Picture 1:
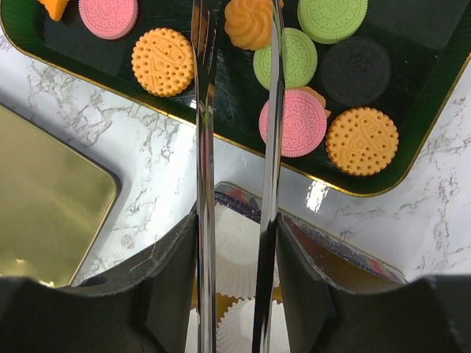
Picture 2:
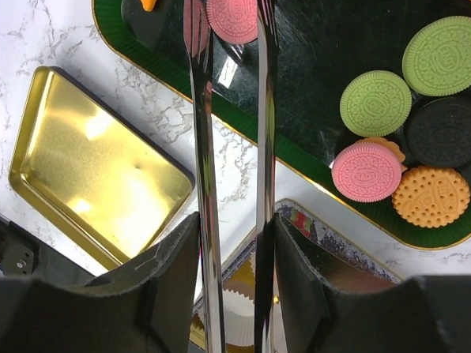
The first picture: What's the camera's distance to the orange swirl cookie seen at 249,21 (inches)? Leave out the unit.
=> 8.1
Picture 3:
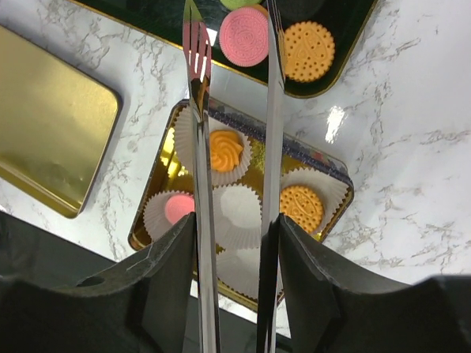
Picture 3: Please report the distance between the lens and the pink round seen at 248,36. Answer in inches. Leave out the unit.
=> 9.9
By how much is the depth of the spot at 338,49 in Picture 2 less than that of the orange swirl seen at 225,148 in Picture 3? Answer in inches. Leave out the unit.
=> 3.5
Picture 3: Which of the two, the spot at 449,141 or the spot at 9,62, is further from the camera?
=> spot at 9,62
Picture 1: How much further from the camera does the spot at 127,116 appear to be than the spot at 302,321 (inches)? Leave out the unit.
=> 6.3
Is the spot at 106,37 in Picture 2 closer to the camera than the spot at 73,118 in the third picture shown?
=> Yep
